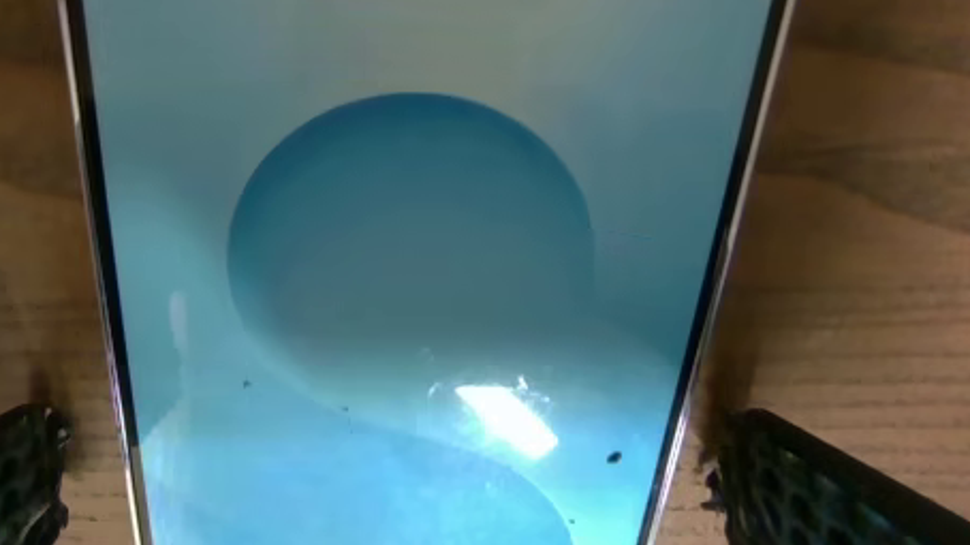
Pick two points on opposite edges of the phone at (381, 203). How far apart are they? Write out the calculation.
Physical size ≈ 7.1 cm
Edges: (88, 203), (740, 203)
Size in the image = 740 − 88 = 652 px
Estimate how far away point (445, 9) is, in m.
0.067
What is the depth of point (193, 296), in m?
0.079
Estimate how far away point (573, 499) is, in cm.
9.1
